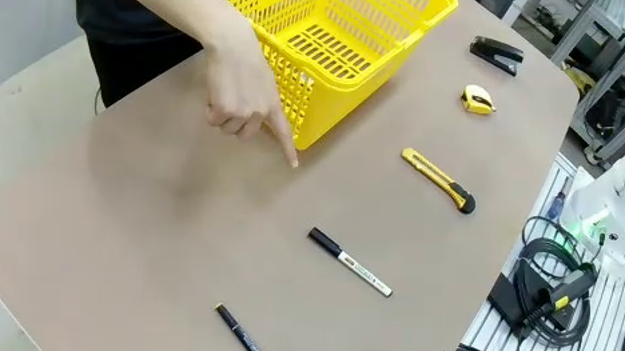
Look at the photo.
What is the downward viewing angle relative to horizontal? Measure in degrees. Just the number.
53
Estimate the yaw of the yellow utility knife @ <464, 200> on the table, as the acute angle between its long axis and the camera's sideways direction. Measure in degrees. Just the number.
42
